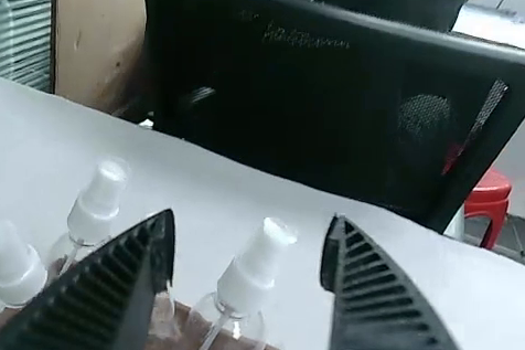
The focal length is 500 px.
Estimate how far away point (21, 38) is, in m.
1.039
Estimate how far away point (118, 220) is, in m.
0.429
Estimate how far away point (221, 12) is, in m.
0.539
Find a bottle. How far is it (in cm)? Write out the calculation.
Position in the image: (95, 208)
Edge pixels: (70, 210), (111, 230)
Size in the image = √((111 − 70)² + (230 − 210)²) = 46 px
Physical size ≈ 2.4 cm
Distance = focal length × physical size ÷ size in the image = 500 × 2.4 ÷ 46 = 26.1 cm
